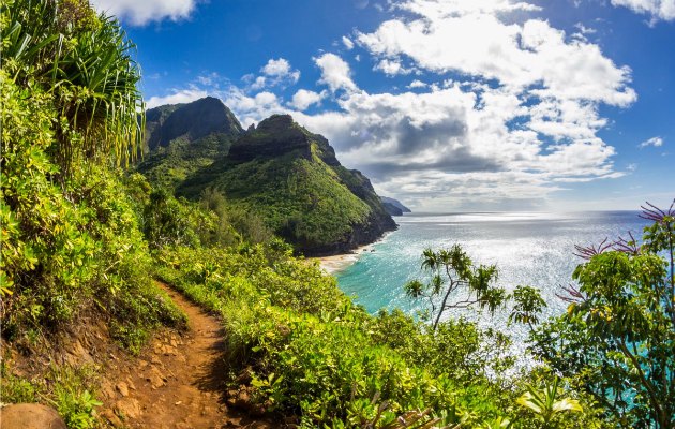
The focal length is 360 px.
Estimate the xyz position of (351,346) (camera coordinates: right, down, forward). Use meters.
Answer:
(0.23, 2.12, 5.75)

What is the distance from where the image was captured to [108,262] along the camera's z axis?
5.64m

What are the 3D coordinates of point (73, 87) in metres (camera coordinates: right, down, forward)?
(-3.64, -1.75, 4.94)

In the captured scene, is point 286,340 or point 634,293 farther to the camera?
point 634,293

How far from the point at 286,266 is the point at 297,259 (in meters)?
0.67

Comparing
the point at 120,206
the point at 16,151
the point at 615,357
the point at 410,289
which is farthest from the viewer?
the point at 410,289

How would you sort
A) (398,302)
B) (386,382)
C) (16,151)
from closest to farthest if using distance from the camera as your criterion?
(16,151), (386,382), (398,302)

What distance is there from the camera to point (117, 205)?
239 inches

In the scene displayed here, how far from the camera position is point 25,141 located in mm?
3508

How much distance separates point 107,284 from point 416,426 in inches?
190

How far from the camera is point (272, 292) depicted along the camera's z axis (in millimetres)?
11359

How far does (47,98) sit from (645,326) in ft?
32.5

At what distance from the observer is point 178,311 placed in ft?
27.8

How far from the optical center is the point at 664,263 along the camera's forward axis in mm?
7258

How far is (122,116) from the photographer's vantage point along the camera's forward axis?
218 inches

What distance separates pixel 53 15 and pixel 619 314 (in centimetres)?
1022

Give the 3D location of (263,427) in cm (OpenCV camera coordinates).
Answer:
(-101, 288, 486)

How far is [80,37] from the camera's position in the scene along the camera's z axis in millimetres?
5238

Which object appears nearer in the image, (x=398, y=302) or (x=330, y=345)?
(x=330, y=345)

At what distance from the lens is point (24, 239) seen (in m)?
3.79

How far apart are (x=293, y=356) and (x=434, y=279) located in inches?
586

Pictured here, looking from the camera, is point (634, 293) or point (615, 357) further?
point (615, 357)

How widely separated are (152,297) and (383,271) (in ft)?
233
